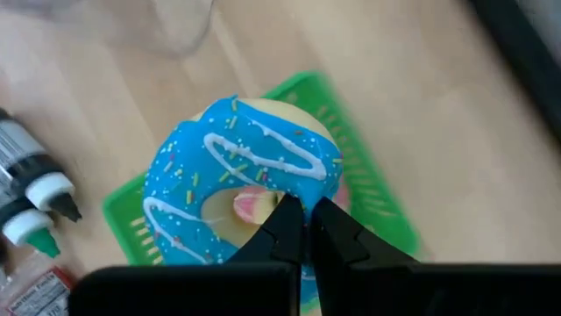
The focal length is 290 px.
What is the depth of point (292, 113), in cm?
9.7
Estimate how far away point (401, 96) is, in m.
0.20
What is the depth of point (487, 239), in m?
0.19
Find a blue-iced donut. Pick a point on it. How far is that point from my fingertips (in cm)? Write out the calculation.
Where the fingertips would meet: pixel (306, 204), depth ≈ 10.9 cm
Blue-iced donut: pixel (240, 148), depth ≈ 9.1 cm
Forward = object depth − fingertip depth = 9.1 − 10.9 = -1.8 cm
Right of the fingertips ≈ -2.3 cm
Down from the fingertips ≈ -2.1 cm
Straight-line distance = √(forward² + right² + down²) = √((-1.8)² + (-2.3)² + (-2.1)²) = 3.6 cm
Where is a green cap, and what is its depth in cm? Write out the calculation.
Location: (39, 240)
Edge pixels: (35, 232), (52, 257)
Apparent size = √((52 − 35)² + (257 − 232)²) = 30 px
Physical size ≈ 2.4 cm
Depth = focal length × physical size / apparent size = 290 × 2.4 / 30 = 23.2 cm
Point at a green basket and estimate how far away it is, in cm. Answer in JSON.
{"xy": [304, 91], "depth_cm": 15.4}
